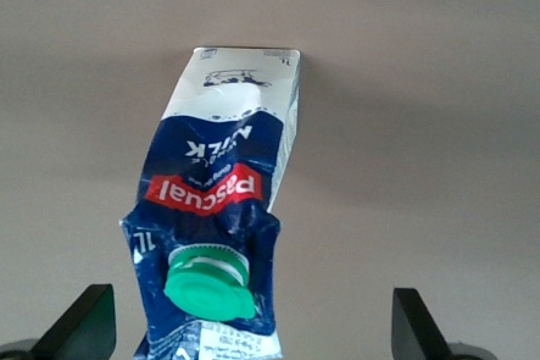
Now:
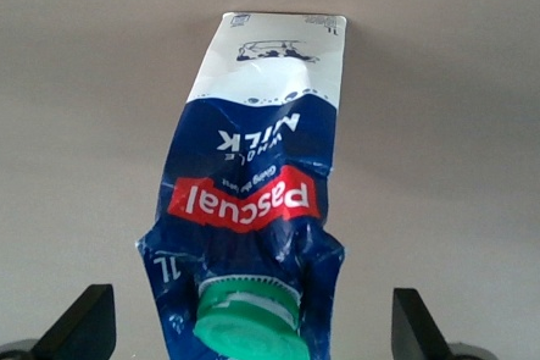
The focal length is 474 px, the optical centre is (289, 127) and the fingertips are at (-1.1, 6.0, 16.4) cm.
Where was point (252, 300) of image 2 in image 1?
[209, 262]
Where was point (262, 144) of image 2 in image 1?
[221, 150]
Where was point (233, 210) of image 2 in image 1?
[197, 200]
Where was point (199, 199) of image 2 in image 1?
[170, 190]
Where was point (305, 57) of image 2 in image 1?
[259, 83]
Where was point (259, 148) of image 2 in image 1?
[219, 153]
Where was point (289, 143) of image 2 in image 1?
[242, 147]
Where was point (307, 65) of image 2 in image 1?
[261, 89]
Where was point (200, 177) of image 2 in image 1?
[171, 175]
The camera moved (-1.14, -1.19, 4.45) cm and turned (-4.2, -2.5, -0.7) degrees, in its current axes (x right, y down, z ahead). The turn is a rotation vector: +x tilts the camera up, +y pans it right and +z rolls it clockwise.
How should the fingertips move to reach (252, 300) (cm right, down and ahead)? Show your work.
Same point in image 1: (209, 262)
Lens distortion: small
Without the rotation = (209, 262) rotated by (4.2, 2.5, 0.7) degrees = (230, 224)
Shift in y = 224 - 300 = -76 px
Pixels from centre = 224 - 127 = 97 px
Depth = (focal length * move down - pixels from centre * move ahead) / shift = (474 * (-1.19) - 97 * 4.45) / (-76) = (-564.06 - 431.65) / (-76) = -995.71 / (-76) = 13.1 cm
Right of the camera = (x - centre x) * depth / focal length = (252 - 289) * 13.1 / 474 = -1.0 cm
Down from the camera = (y - centre y) * depth / focal length = (300 - 127) * 13.1 / 474 = 4.8 cm
Offset = (right, down, depth) - fingertips = (-1.0, 4.8, 13.1) - (-1.1, 6.0, 16.4) = (0.1, -1.2, -3.3) cm
Between the fingers? maybe
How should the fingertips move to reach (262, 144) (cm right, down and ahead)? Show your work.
Same point in image 1: (221, 150)
Lens distortion: small
Without the rotation = (221, 150) rotated by (4.2, 2.5, 0.7) degrees = (242, 114)
Shift in y = 114 - 144 = -30 px
Pixels from centre = 114 - 127 = -13 px
Depth = (focal length * move down - pixels from centre * move ahead) / shift = (474 * (-1.19) - (-13) * 4.45) / (-30) = (-564.06 - (-57.85)) / (-30) = -506.21 / (-30) = 16.9 cm
Right of the camera = (x - centre x) * depth / focal length = (262 - 289) * 16.9 / 474 = -1.0 cm
Down from the camera = (y - centre y) * depth / focal length = (144 - 127) * 16.9 / 474 = 0.6 cm
Offset = (right, down, depth) - fingertips = (-1.0, 0.6, 16.9) - (-1.1, 6.0, 16.4) = (0.1, -5.4, 0.5) cm
Between the fingers? no
